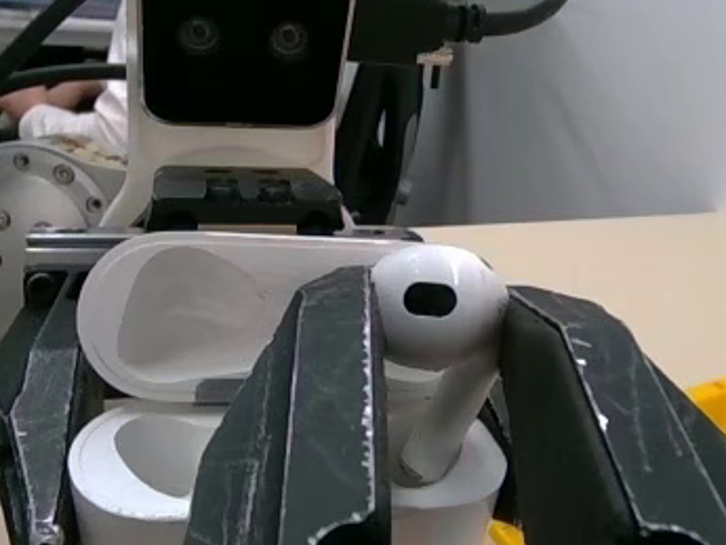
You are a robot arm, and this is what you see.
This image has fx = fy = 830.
Distance from camera: which is greater, point (451, 339) or point (337, 472)? Answer in JSON. Answer: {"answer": "point (451, 339)"}
What depth would a depth sensor at the camera report for point (85, 438), in m? Answer in JSON. Answer: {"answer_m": 0.107}
Depth-wise, point (76, 543) or point (276, 28): which comes first? Answer in JSON. Answer: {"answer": "point (76, 543)"}
Does point (297, 64) appear closer to the camera than point (464, 442) in this picture? Answer in JSON. Answer: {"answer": false}
What is the direct line distance between point (337, 472) and point (85, 438), in m? Answer in JSON. Answer: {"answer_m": 0.056}
